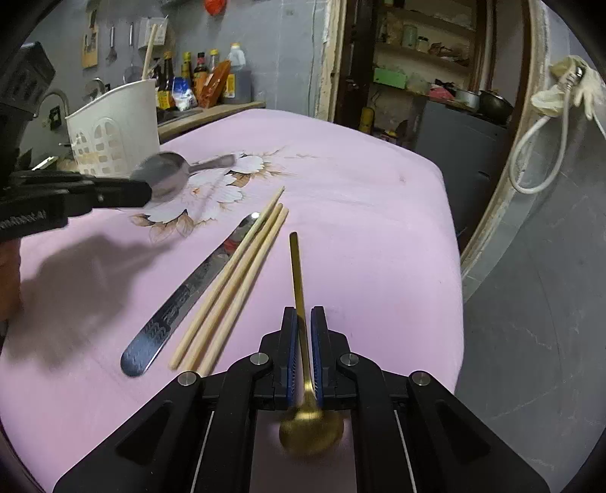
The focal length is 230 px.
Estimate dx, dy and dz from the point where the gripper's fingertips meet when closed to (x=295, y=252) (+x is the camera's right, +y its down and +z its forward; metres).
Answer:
(-0.005, -0.037, 0.033)

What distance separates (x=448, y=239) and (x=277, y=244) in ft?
0.514

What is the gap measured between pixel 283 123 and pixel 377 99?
165.0 cm

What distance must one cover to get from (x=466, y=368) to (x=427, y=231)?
32.24 inches

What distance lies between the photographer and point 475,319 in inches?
28.55

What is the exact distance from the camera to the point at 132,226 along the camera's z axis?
0.174 meters

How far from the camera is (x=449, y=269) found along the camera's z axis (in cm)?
15.7

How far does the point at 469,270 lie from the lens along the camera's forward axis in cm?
78.9

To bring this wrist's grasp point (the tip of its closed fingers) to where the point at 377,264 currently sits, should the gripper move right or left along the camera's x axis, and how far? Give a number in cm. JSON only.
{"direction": "right", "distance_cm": 5.3}

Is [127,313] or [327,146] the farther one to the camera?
[327,146]

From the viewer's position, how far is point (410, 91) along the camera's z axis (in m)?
1.354

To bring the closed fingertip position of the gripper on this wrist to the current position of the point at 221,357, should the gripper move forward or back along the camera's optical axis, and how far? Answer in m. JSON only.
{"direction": "back", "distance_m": 0.023}

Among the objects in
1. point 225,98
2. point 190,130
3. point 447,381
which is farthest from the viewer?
point 225,98

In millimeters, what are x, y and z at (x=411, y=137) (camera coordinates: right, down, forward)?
(597, -624, 1043)

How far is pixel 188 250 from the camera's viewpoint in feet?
0.533

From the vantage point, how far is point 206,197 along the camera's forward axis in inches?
8.42

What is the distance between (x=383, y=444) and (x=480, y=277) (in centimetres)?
103.8

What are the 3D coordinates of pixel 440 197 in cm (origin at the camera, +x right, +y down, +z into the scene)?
(18.0, -7.2, 25.6)

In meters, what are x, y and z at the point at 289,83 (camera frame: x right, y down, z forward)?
(-0.039, -0.598, 0.667)

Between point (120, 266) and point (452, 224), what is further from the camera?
point (452, 224)

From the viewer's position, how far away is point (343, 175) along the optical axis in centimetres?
26.5

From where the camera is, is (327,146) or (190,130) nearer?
(327,146)

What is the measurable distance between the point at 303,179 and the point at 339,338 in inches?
7.71

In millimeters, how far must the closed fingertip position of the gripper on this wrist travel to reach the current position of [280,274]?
33

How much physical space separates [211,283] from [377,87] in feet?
6.774

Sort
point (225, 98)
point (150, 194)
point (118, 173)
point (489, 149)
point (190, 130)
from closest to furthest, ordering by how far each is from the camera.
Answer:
point (150, 194), point (118, 173), point (190, 130), point (225, 98), point (489, 149)

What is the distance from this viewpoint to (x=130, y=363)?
0.092 m
